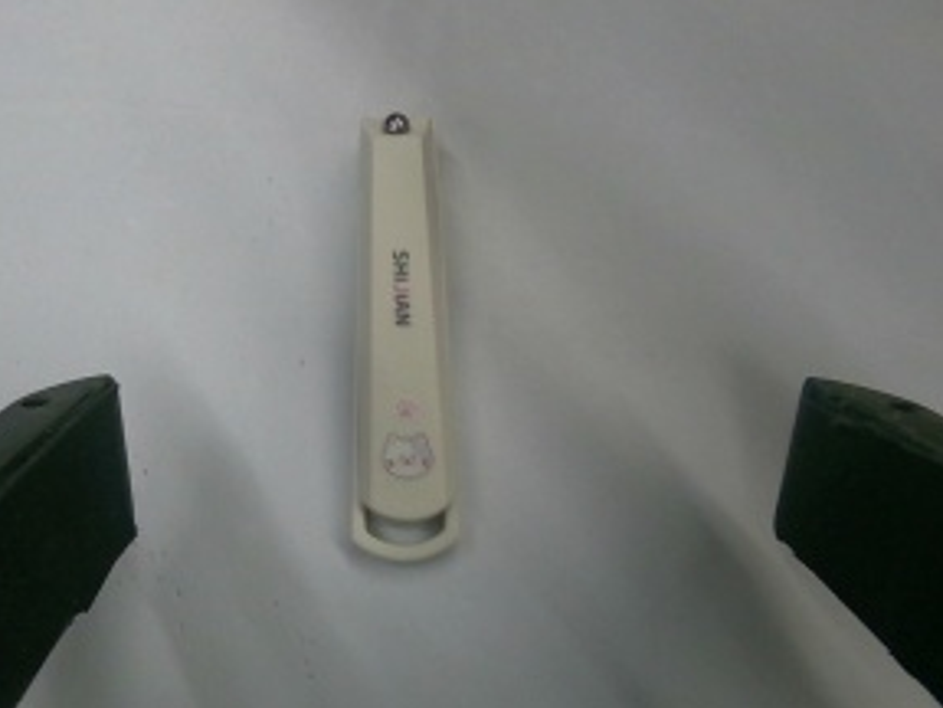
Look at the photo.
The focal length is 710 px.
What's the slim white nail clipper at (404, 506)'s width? about 1.3 cm
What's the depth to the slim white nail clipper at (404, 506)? about 10.1 cm
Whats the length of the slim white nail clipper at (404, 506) about 7.0 cm
